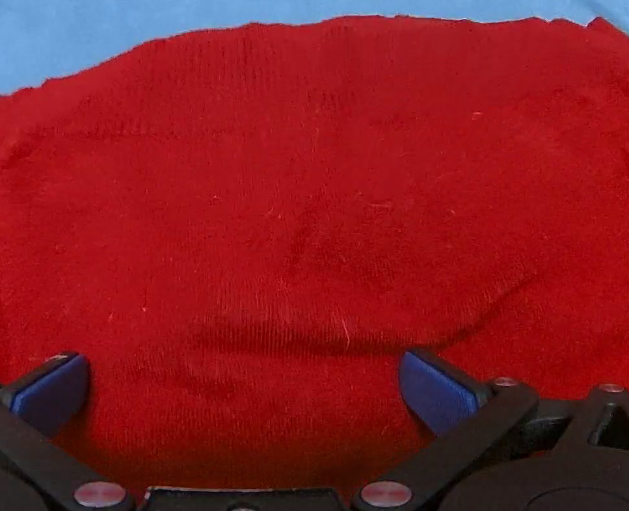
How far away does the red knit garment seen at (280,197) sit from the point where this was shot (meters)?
0.159 m.
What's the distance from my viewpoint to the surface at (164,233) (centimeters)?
15.1 cm.
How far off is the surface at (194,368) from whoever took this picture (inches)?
5.1 in.
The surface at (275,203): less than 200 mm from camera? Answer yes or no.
Yes.
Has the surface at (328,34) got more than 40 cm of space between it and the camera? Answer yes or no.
No.
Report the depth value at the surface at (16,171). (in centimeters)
16.3 cm.
